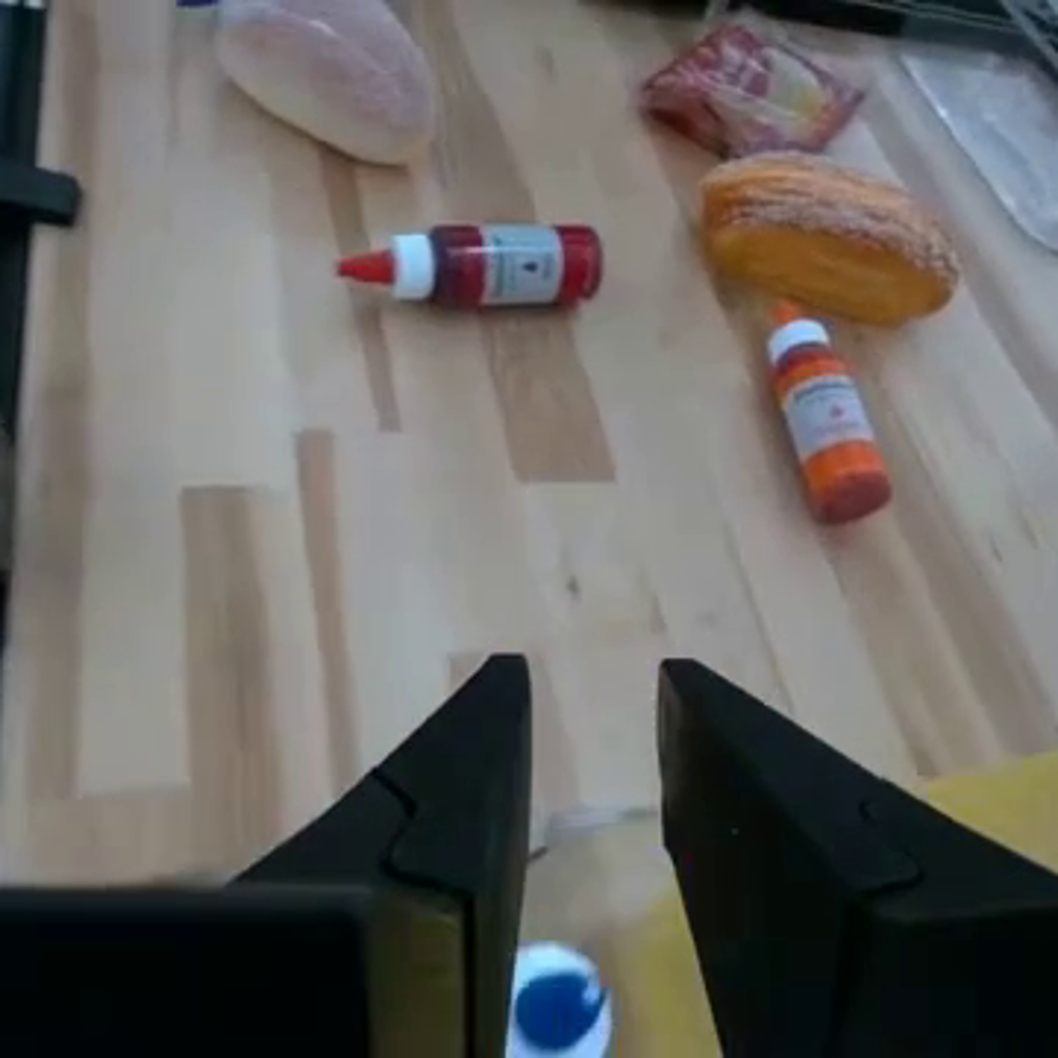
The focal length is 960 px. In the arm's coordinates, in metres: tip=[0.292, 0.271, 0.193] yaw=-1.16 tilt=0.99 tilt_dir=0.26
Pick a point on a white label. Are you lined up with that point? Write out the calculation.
White label: at (521, 245)
Going straight down, the gripper lands at: (381, 998)
Gap right in the picture ≈ 0.034 m
Gap up in the picture ≈ 0.298 m
Picture right, in the arm's axes = (cos(yaw), sin(yaw)) = (cos(-1.16), sin(-1.16)) = (0.399, -0.917)
Picture up, in the arm's axes = (-sin(yaw), cos(yaw)) = (0.917, 0.399)
Move = gap right × picture right + gap up × picture up = 0.034 × (0.399, -0.917) + 0.298 × (0.917, 0.399) = (0.287, 0.088) m
Target = tip + move = (0.292, 0.271) + (0.287, 0.088) = (0.579, 0.359) m
Distance to move = √(0.287² + 0.088²) = 0.300 m
Lined up (within 0.02 m)? 0.300 ≥ 0.02, so no
